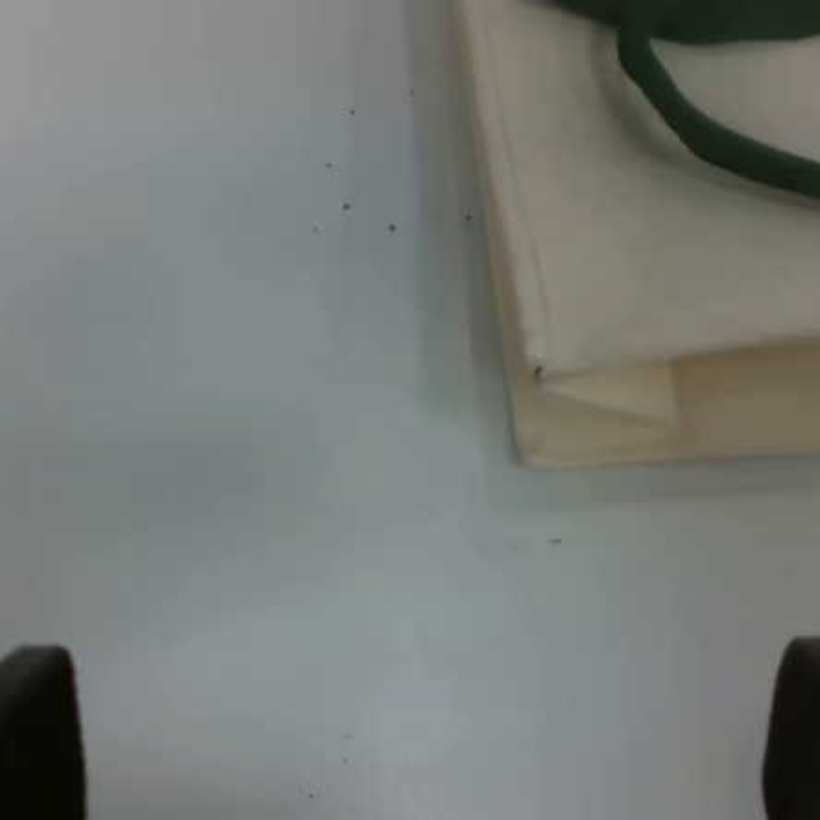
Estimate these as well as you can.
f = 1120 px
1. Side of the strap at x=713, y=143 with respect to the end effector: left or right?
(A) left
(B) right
B
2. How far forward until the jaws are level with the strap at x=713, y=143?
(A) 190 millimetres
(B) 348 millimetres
B
